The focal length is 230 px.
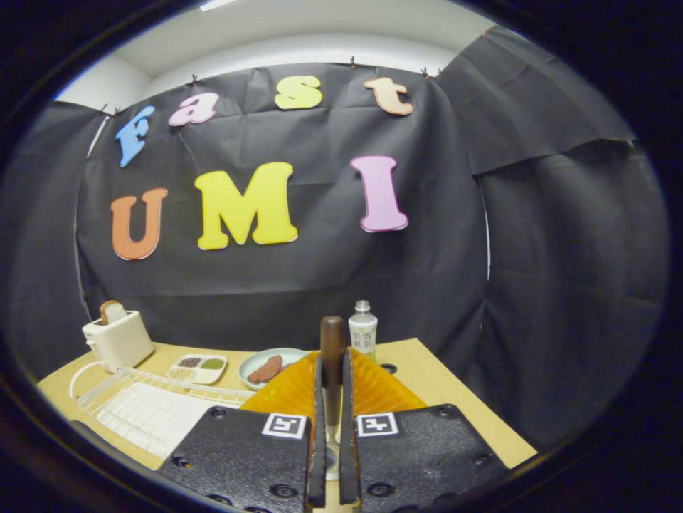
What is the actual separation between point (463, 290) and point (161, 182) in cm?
122.1

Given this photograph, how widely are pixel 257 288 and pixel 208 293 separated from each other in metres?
0.178

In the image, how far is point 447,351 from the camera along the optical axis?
0.762m

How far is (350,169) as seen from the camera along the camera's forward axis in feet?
2.366

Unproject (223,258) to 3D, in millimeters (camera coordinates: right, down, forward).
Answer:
(-377, 4, 669)

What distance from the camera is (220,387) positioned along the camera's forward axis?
391 mm

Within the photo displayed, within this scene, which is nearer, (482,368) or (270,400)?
(270,400)

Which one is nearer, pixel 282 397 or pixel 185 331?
pixel 282 397

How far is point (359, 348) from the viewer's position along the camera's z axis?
1.455 ft

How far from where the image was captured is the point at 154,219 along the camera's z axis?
60.9 cm

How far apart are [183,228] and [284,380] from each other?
0.765 m

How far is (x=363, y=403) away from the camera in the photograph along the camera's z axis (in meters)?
0.076

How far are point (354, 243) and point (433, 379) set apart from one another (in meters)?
0.504

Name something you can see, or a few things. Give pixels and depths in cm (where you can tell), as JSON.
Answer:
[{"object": "dark brown wooden handle", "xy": [331, 341], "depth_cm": 12.2}, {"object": "white wire dish rack", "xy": [142, 410]}, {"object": "small divided tray", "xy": [197, 367], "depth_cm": 45.7}, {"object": "light wooden bench", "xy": [442, 385], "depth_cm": 38.2}, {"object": "cream toaster", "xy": [118, 338]}, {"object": "pale round dish", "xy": [250, 367], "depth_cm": 49.0}]

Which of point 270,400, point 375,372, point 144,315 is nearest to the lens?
point 270,400

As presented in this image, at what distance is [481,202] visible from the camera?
2.517 feet

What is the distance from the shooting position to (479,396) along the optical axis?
656mm

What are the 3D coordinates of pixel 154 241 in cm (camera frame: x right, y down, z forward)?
(-66.9, -7.0, 61.3)
